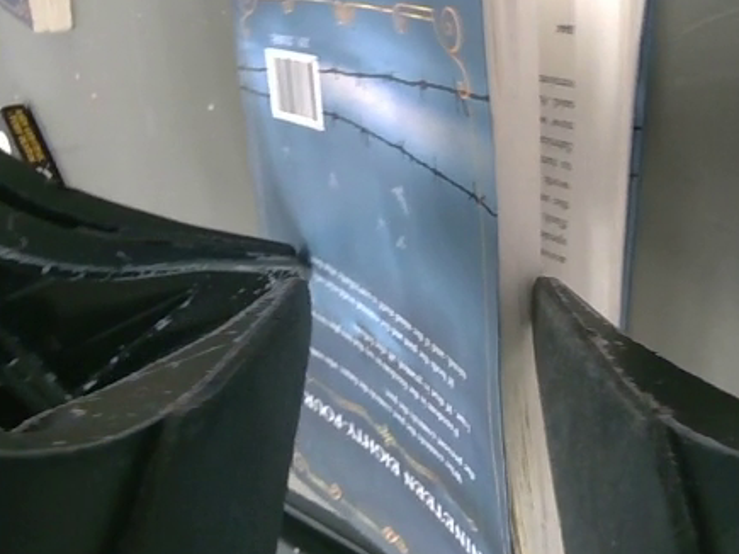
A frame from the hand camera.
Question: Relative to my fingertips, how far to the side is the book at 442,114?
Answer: right: 0.5 cm

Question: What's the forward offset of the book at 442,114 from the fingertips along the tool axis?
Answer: 3.1 cm

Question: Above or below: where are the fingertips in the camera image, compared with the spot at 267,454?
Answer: above

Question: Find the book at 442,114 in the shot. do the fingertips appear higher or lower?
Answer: lower

